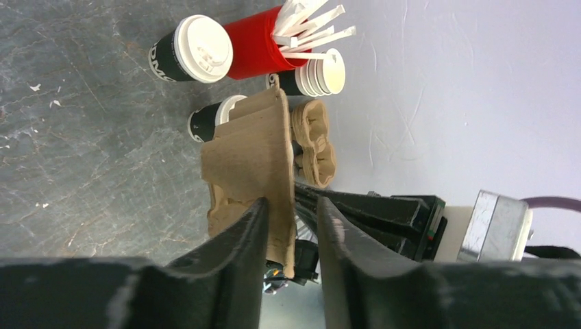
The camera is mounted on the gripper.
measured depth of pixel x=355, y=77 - 0.783 m
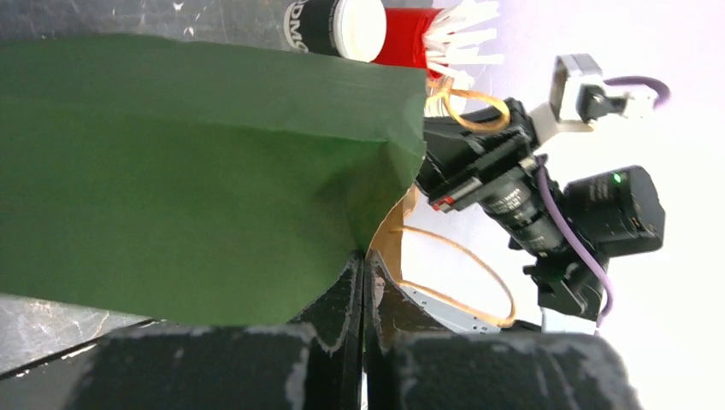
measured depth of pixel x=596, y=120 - 0.264 m
